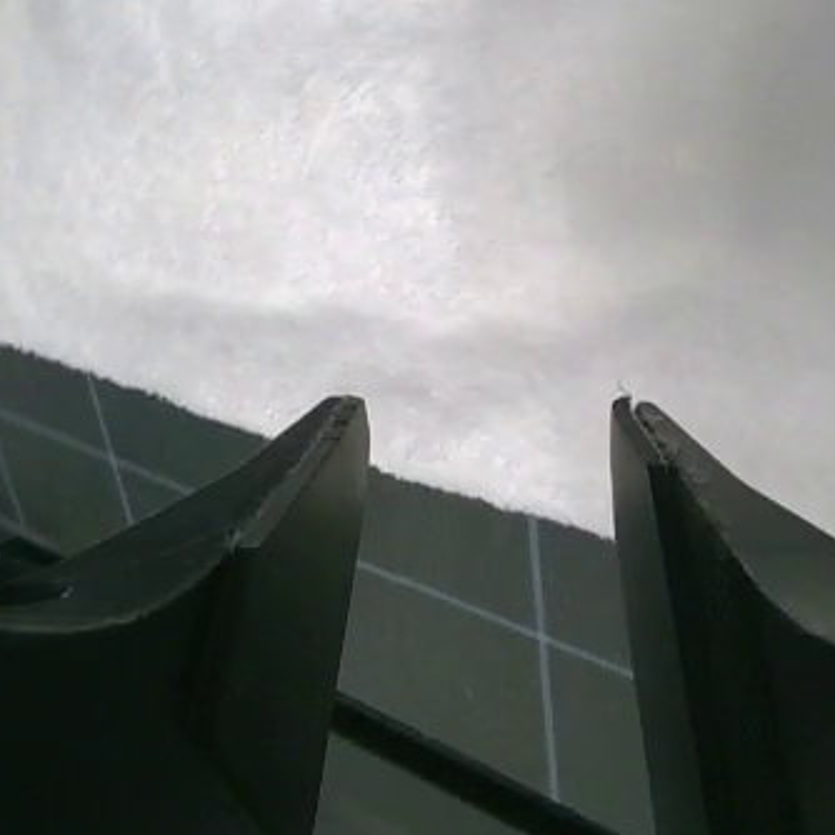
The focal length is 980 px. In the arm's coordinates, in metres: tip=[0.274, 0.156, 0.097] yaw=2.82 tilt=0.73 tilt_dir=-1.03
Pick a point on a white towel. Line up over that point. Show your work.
White towel: at (796, 73)
Going straight down, the gripper lands at: (662, 286)
Error right in the picture ≈ 0.021 m
Error up in the picture ≈ 0.045 m
Picture right, in the arm's axes = (cos(yaw), sin(yaw)) = (cos(2.82), sin(2.82)) = (-0.949, 0.316)
Picture up, in the arm's axes = (-sin(yaw), cos(yaw)) = (-0.316, -0.949)
Move = error right × picture right + error up × picture up = 0.021 × (-0.949, 0.316) + 0.045 × (-0.316, -0.949) = (-0.034, -0.036) m
New position = tip + move = (0.274, 0.156) + (-0.034, -0.036) = (0.240, 0.120) m
Distance to move = √((-0.034)² + (-0.036)²) = 0.050 m
Lined up to begin with (within 0.02 m)? 0.050 ≥ 0.02, so no
